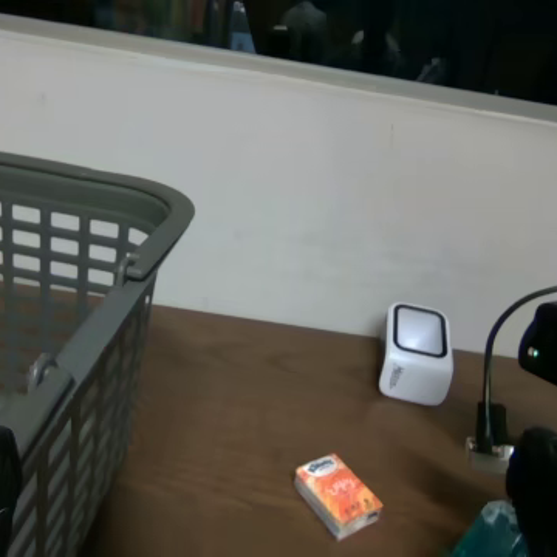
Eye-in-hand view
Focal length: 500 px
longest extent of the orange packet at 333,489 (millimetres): 77
